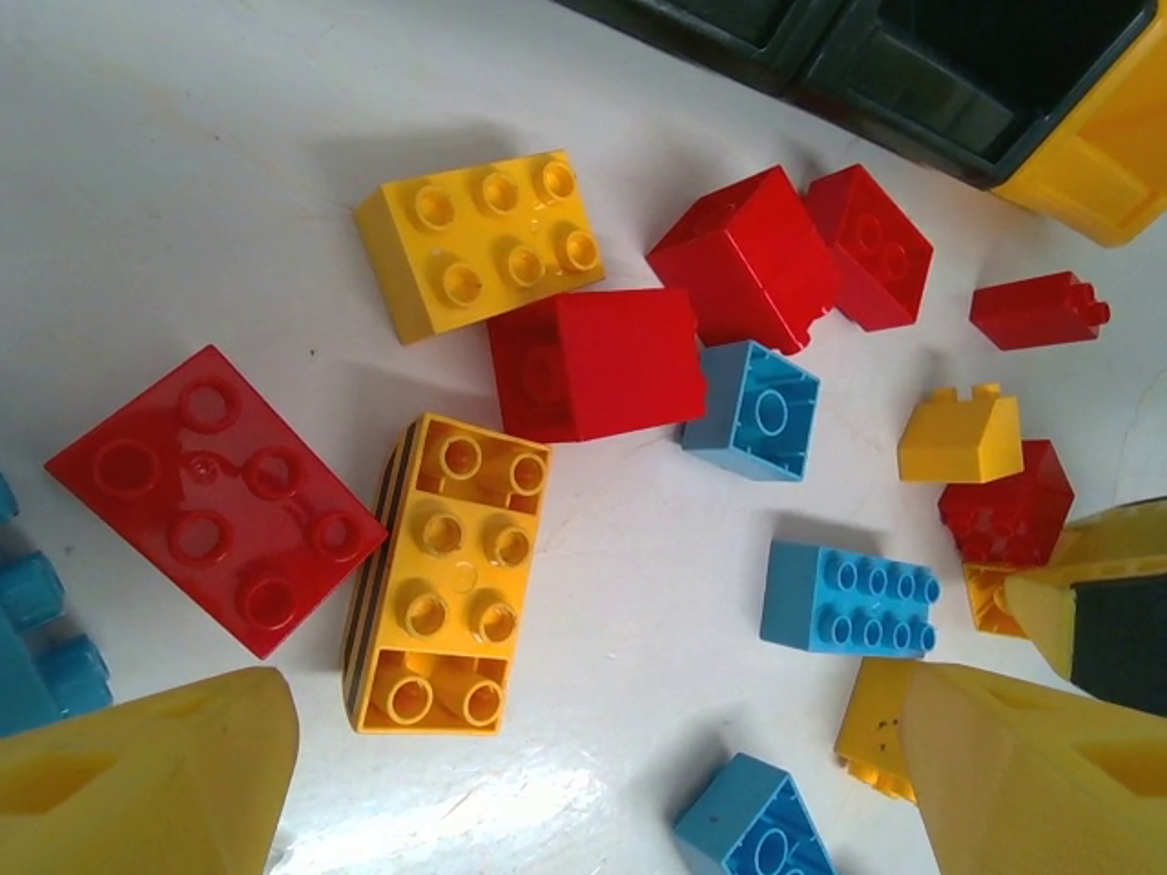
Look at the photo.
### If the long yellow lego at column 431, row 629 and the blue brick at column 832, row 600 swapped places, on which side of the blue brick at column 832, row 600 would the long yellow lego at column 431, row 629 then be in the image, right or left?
Right

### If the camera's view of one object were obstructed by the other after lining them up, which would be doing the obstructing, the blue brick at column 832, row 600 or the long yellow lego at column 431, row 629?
The long yellow lego

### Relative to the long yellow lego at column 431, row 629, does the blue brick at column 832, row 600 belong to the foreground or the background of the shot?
The background

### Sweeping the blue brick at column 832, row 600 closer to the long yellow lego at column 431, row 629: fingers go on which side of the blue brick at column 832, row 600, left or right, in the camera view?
Right

